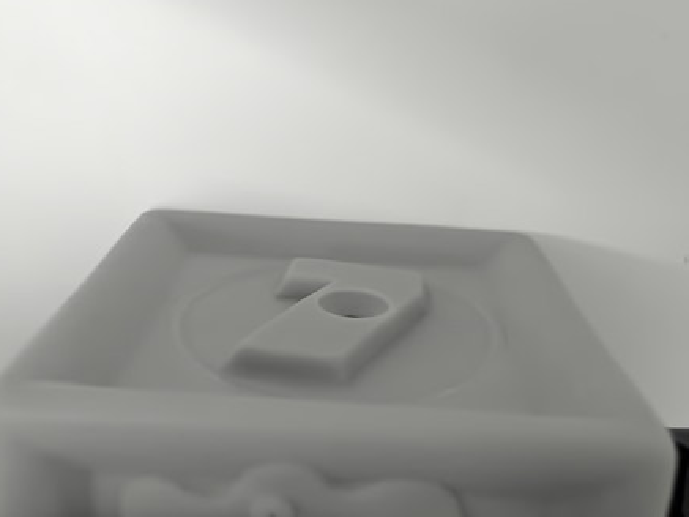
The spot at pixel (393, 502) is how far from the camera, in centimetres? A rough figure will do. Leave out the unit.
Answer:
7
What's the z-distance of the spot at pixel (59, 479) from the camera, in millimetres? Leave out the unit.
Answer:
67
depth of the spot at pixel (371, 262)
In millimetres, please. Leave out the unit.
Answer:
111
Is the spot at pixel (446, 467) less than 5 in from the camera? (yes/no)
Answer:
Yes.
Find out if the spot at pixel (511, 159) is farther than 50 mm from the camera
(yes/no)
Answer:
Yes.
